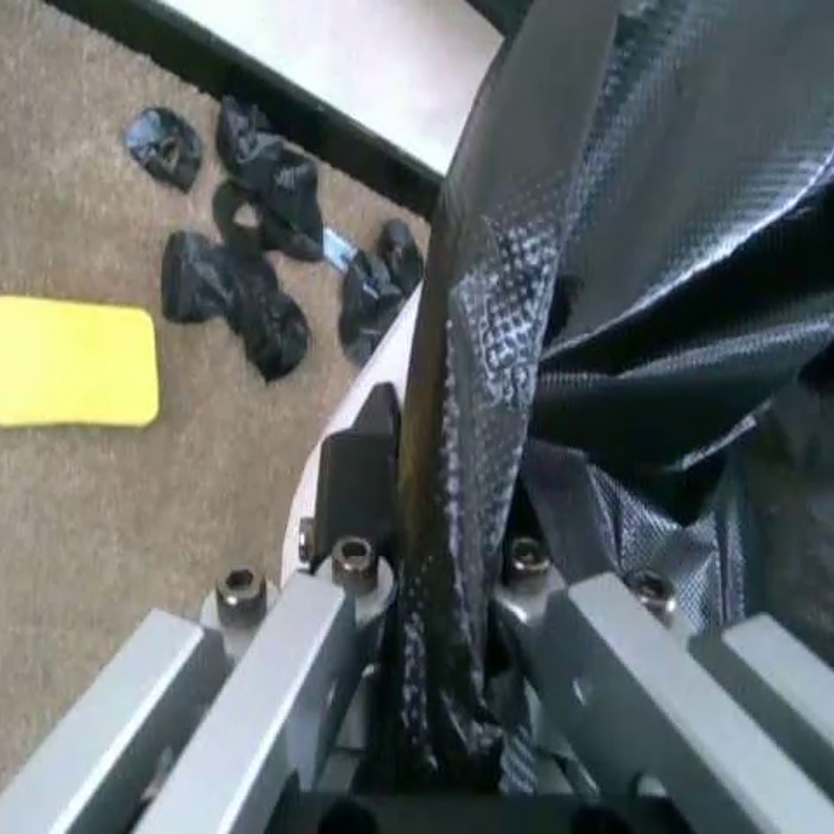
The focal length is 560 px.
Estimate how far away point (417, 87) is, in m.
0.51
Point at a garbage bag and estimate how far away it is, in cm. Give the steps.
Location: (164, 143)
Opposite edges: (146, 170), (190, 126)
Size in pixels = √((190 − 146)² + (170 − 126)²) = 62 px
Actual size ≈ 5.3 cm
Depth = focal length × actual size / size in pixels = 560 × 5.3 / 62 = 47.9 cm
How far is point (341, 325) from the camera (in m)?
0.56
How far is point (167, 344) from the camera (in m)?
0.47
